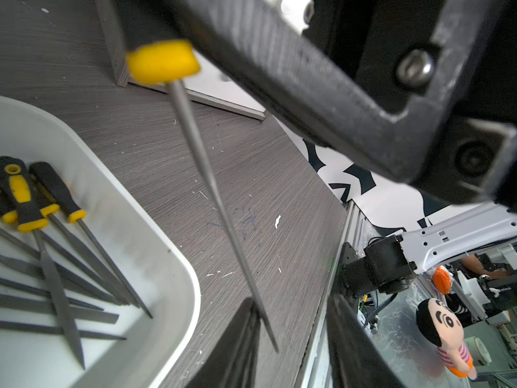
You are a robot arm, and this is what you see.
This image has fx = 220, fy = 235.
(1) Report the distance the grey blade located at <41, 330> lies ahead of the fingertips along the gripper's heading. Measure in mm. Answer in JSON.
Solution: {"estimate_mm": 39}
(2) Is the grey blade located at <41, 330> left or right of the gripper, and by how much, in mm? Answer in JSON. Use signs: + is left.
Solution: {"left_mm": 190}
